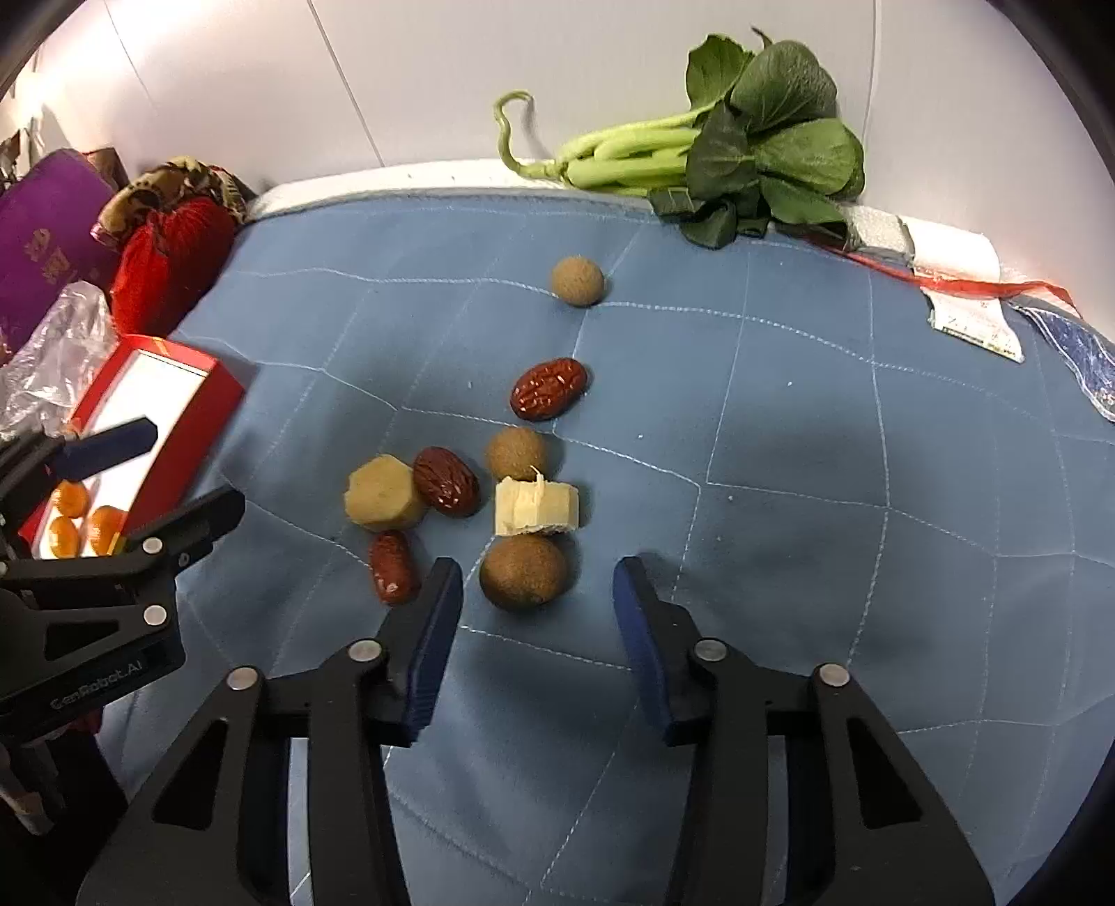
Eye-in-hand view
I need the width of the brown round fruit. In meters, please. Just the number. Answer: 0.03
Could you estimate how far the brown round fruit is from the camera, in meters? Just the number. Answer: 0.12
